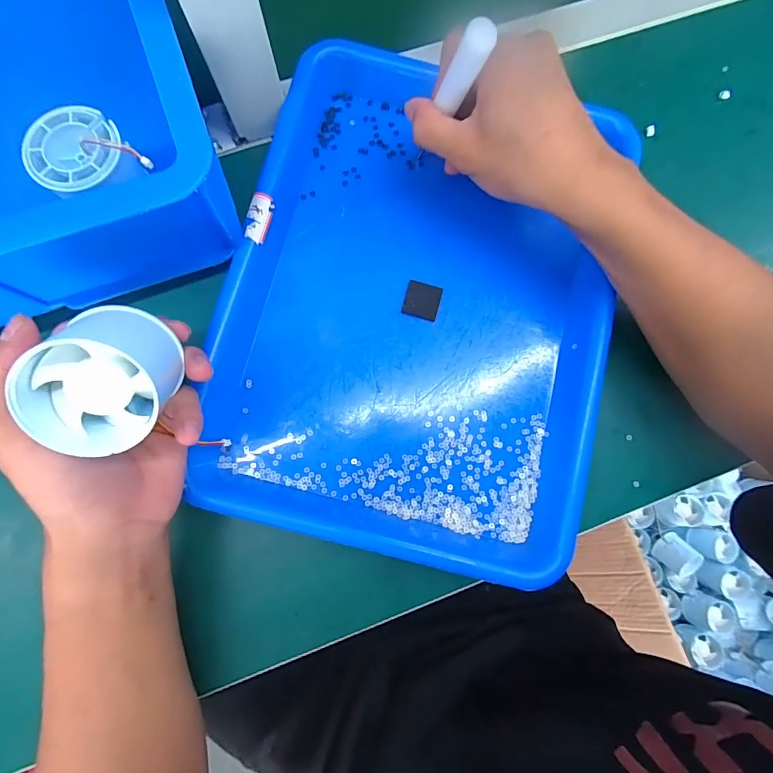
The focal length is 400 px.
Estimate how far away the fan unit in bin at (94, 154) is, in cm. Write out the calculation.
Opposite edges: (22, 161), (152, 161)
Physical span: about 7.8 cm
Span in the image = 152 - 22 = 130 px
Distance from the camera = focal length * physical span / span in the image = 400 * 7.8 / 130 = 24.0 cm
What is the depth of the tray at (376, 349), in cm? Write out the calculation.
Opposite edges: (431, 65), (310, 536)
Physical span: about 33.3 cm
Span in the image = sqrt((431 - 310)^2 + (536 - 65)^2) = 486 px
Distance from the camera = focal length * physical span / span in the image = 400 * 33.3 / 486 = 27.4 cm
